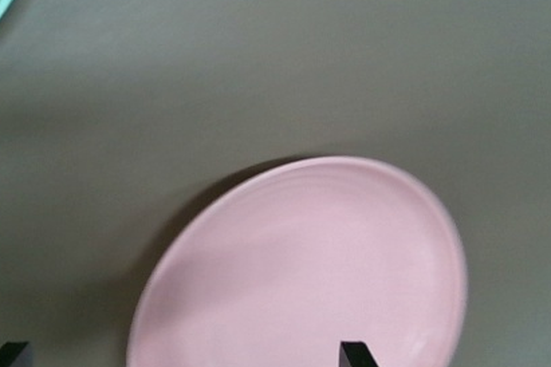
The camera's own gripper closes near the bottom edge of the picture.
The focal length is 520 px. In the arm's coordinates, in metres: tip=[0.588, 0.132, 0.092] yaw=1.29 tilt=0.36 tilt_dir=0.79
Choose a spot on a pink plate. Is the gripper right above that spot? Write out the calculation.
Pink plate: pixel (303, 310)
Going straight down, the gripper lands at: (135, 235)
Gap right in the picture ≈ 0.093 m
Gap up in the picture ≈ -0.060 m
Picture right, in the arm's axes = (cos(yaw), sin(yaw)) = (cos(1.29), sin(1.29)) = (0.277, 0.961)
Picture up, in the arm's axes = (-sin(yaw), cos(yaw)) = (-0.961, 0.277)
Move = gap right · picture right + gap up · picture up = 0.093 · (0.277, 0.961) + (-0.060) · (-0.961, 0.277) = (0.083, 0.073) m
Target = tip + move = (0.588, 0.132) + (0.083, 0.073) = (0.671, 0.205) m
Distance to move = √(0.083² + 0.073²) = 0.111 m
Lined up (within 0.02 m)? 0.111 ≥ 0.02, so no
